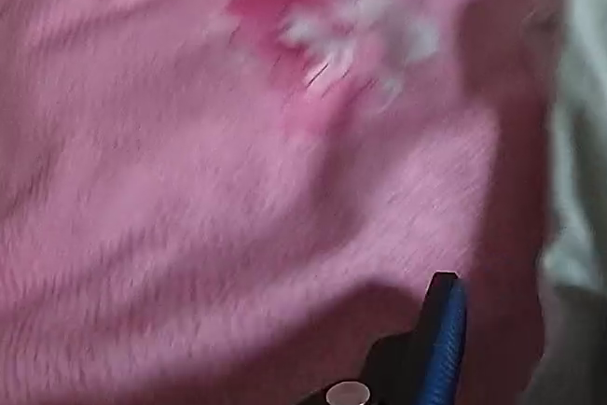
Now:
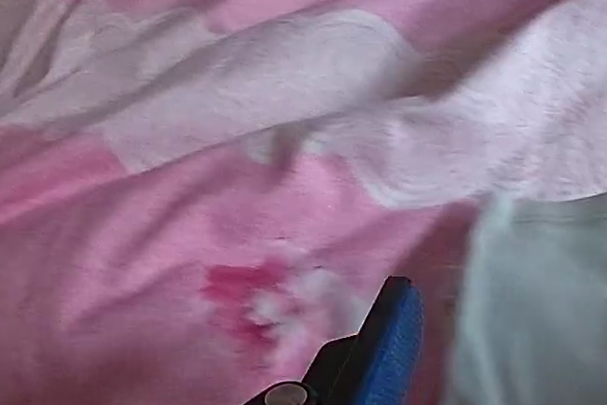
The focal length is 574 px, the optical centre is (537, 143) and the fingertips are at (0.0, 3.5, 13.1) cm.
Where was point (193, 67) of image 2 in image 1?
out of view
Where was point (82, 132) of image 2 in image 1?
out of view
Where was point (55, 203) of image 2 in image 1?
out of view
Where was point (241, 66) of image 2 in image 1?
out of view
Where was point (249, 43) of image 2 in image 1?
out of view
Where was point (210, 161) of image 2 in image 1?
out of view
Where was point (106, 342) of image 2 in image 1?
[88, 60]
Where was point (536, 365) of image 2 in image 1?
out of view
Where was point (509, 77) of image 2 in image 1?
out of view
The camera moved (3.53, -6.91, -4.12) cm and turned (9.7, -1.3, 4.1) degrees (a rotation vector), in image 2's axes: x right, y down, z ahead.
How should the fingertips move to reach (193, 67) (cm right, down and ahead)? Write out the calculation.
In image 1: out of view, so can't triangulate
Depth ≈ 26.6 cm
Right of the camera ≈ -18.4 cm
Down from the camera ≈ -4.1 cm
Offset = (right, down, depth) − fingertips = (-18.4, -4.1, 26.6) − (0.0, 3.5, 13.1) = (-18.4, -7.6, 13.5) cm
Is that point where the fingertips would close? no
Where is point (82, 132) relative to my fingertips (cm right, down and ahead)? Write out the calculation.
In image 1: out of view, so can't triangulate
Depth ≈ 22.3 cm
Right of the camera ≈ -23.0 cm
Down from the camera ≈ -0.5 cm
Offset = (right, down, depth) − fingertips = (-23.0, -0.5, 22.3) − (0.0, 3.5, 13.1) = (-23.0, -4.0, 9.2) cm
Is that point where the fingertips would close? no
